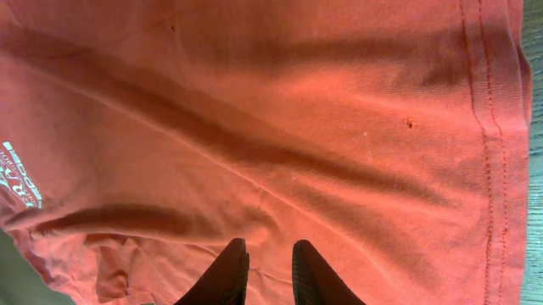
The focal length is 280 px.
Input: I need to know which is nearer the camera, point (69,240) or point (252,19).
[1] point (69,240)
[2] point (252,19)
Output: 2
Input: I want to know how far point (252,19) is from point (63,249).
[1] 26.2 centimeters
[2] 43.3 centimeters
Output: 2
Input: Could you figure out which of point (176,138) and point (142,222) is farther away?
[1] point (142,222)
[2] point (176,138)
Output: 1
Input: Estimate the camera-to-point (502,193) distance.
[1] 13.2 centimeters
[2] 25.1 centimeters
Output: 1
